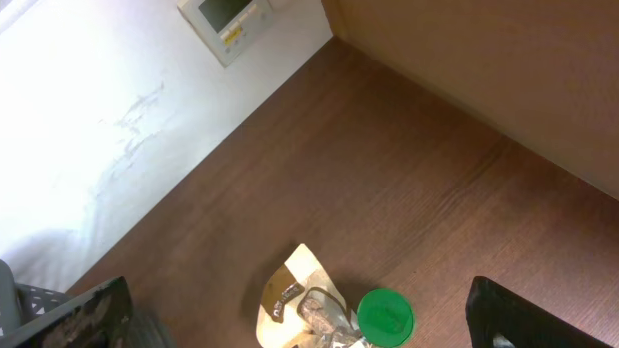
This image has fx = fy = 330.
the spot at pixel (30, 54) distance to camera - 15.3 in
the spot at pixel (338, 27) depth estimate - 26.1 in
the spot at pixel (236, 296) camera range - 20.9 in
